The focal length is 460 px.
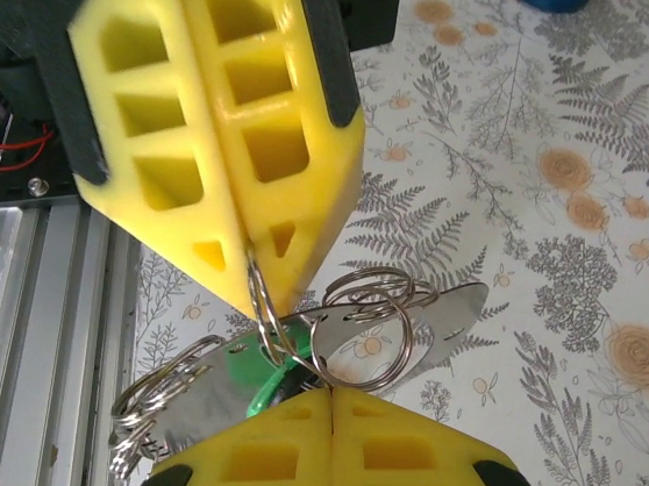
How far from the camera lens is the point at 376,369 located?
0.27 metres

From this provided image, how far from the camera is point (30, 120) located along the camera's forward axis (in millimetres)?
350

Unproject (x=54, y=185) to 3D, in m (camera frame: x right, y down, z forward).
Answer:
(-0.196, -0.042, 0.327)

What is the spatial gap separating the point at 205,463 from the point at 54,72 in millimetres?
67

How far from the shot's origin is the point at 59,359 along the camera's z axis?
0.903 feet

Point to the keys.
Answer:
(262, 386)

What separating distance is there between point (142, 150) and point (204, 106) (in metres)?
0.01

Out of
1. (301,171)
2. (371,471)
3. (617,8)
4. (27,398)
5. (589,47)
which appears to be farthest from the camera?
(617,8)

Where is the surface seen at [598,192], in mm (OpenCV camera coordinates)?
(206, -38, 338)

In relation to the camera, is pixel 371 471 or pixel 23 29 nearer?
pixel 371 471

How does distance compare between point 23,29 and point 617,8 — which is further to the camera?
point 617,8

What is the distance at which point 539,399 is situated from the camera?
26.3cm

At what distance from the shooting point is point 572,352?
0.28 m

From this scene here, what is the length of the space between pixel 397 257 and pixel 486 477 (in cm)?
25.4

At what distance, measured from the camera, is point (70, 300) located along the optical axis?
0.29 metres

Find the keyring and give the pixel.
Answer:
(258, 298)

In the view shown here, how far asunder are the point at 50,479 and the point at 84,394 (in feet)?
0.15

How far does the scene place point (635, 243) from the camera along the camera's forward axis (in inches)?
12.45

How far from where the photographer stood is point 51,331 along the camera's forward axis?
0.927 feet
